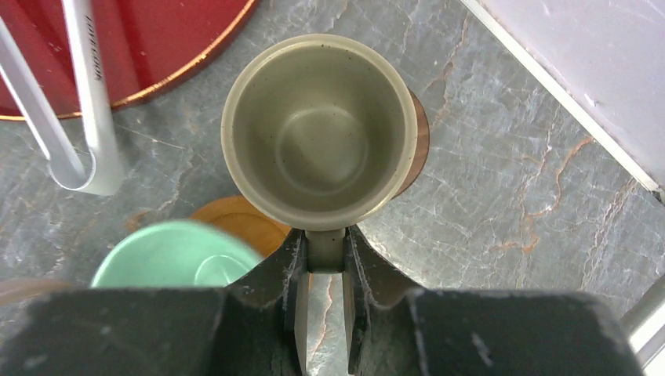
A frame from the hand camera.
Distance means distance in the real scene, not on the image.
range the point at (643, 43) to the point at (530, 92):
6 centimetres.
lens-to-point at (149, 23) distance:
22 centimetres.
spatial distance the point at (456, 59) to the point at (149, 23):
21 centimetres.
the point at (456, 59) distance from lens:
23 centimetres.
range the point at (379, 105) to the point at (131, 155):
17 centimetres.
